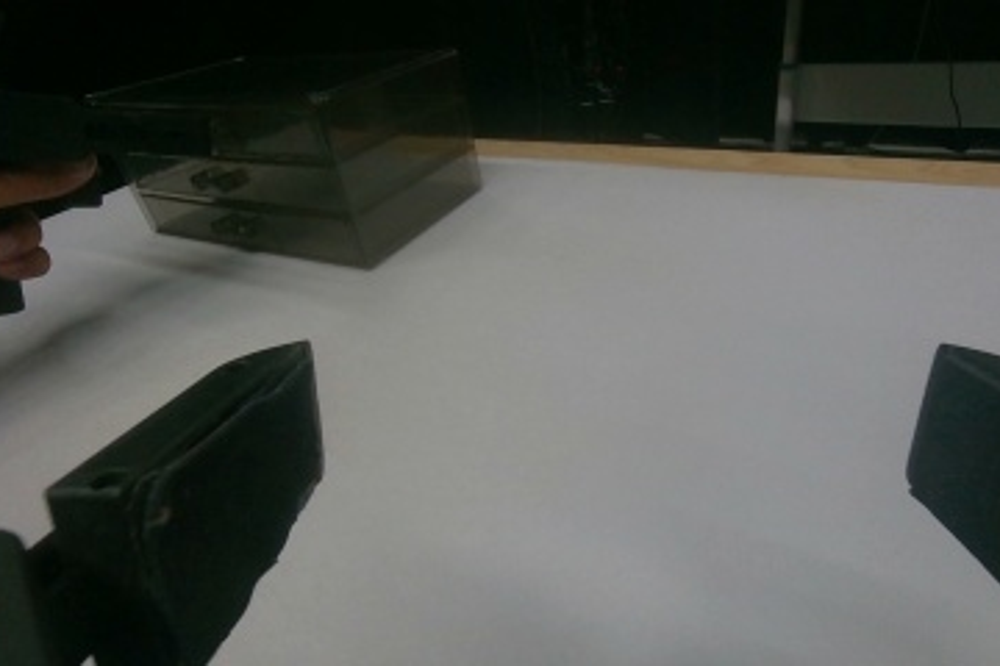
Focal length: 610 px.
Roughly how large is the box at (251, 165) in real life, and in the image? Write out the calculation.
Real size ≈ 25.6 cm
Edge pixels: (126, 171), (473, 155)
Apparent size = √((473 − 126)² + (171 − 155)²) = 347 px
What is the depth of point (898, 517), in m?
0.19
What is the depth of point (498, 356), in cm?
28.8
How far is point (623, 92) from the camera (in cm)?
200.8
